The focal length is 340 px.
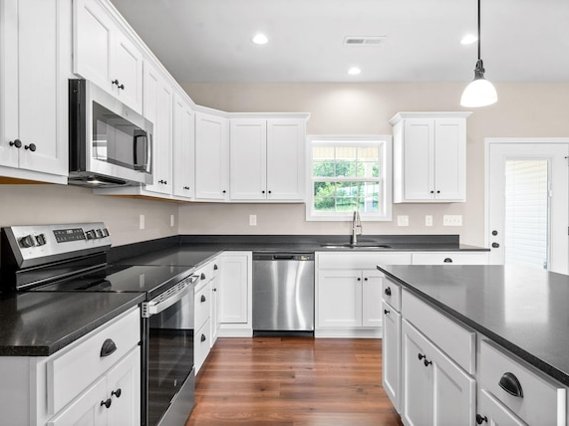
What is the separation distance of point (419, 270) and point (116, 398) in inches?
66.1

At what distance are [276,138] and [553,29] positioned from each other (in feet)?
8.47

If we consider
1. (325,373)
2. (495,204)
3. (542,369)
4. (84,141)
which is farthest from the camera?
(495,204)

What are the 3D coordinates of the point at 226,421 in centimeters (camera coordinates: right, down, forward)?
(-35, 125, 206)

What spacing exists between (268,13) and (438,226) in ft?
9.53

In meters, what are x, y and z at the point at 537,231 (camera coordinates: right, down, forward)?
(2.89, 0.21, 4.00)

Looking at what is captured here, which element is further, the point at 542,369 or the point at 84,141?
the point at 84,141

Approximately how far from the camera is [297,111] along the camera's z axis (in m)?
3.98

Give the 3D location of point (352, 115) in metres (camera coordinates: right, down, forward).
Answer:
(0.78, -1.13, 4.01)

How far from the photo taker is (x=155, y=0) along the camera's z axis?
242 centimetres

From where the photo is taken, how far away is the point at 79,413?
1013 millimetres

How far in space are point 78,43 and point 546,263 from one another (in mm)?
4798

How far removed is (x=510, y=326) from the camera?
1.07 m

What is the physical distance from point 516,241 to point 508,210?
0.37 metres

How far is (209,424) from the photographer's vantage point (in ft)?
6.64

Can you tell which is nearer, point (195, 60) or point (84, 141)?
point (84, 141)

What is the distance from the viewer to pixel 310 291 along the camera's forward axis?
11.2 ft

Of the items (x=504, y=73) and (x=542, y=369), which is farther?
(x=504, y=73)

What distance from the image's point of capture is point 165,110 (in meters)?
2.70

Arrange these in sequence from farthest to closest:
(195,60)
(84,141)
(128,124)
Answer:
(195,60), (128,124), (84,141)

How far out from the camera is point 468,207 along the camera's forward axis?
158 inches

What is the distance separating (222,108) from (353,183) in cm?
177

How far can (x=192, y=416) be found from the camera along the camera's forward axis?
210 cm
